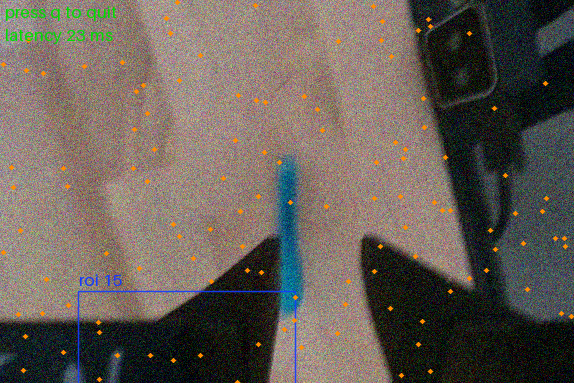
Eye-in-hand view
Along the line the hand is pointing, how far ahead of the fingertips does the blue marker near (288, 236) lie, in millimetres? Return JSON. {"estimate_mm": 80}
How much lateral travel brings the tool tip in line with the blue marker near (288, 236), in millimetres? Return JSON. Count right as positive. {"right_mm": -12}
